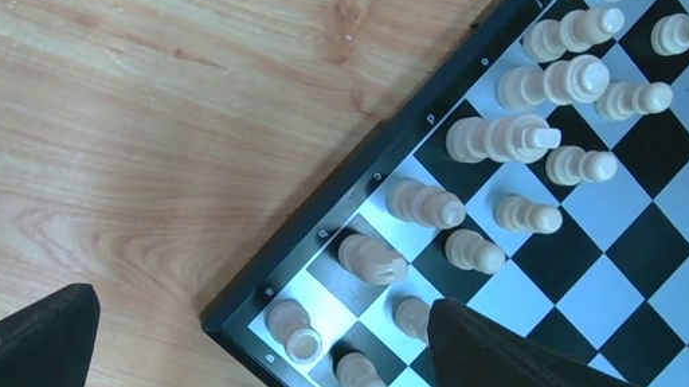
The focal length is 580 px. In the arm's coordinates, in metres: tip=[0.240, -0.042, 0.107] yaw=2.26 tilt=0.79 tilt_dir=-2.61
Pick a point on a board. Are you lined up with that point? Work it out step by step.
Board: at (665, 290)
Going straight down, the gripper lands at: (227, 255)
Offset right in the image ~ 0.195 m
Offset up in the image ~ -0.016 m
Image right, in the arm's axes = (cos(yaw), sin(yaw)) = (cos(2.26), sin(2.26)) = (-0.636, 0.772)
Image up, in the arm's axes = (-sin(yaw), cos(yaw)) = (-0.772, -0.636)
Move = offset right * image right + offset up * image up = 0.195 * (-0.636, 0.772) + (-0.016) * (-0.772, -0.636) = (-0.112, 0.161) m
Target = tip + move = (0.240, -0.042) + (-0.112, 0.161) = (0.128, 0.119) m
Length of the move = sqrt((-0.112)**2 + 0.161**2) = 0.196 m
Lined up (within 0.02 m)? 0.196 >= 0.02, so no
